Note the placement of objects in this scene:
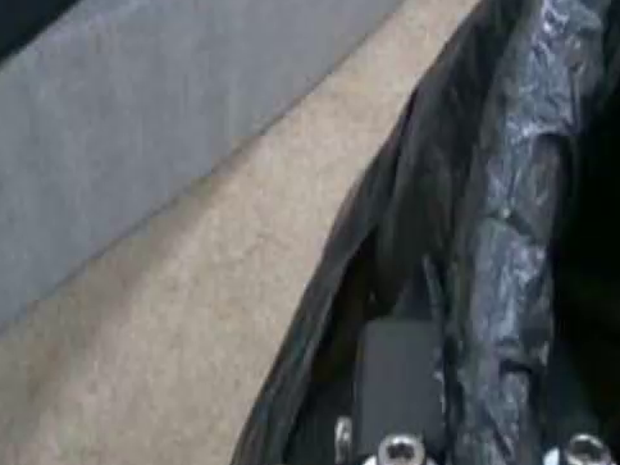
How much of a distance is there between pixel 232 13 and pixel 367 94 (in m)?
0.230

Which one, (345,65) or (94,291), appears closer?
(94,291)

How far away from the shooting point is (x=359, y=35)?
77.4 centimetres

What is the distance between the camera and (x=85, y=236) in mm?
548

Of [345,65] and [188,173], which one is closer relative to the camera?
[188,173]

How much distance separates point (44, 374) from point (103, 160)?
5.26 inches

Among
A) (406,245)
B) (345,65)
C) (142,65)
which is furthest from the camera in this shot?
(345,65)

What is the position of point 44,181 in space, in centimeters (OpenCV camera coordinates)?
(-18.9, -2.6, 48.6)

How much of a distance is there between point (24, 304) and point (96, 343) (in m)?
0.059

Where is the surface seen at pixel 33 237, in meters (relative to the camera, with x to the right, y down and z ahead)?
(-0.206, 0.004, 0.506)

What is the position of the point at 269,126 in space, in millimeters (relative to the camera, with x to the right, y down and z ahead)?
(-39, -84, 694)

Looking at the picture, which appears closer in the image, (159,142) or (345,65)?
(159,142)

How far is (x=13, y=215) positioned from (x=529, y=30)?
444 mm

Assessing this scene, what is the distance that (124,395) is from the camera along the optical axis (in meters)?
0.511

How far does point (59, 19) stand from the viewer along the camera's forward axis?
440mm

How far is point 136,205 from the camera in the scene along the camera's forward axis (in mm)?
583

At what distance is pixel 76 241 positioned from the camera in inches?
21.40

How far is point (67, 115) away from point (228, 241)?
0.574 feet

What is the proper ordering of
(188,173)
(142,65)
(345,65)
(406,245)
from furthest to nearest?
(345,65), (188,173), (142,65), (406,245)

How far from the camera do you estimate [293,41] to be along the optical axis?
0.651 meters

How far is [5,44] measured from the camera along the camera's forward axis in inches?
16.05

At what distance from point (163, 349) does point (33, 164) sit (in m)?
0.144

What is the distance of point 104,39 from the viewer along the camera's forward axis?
0.469 m
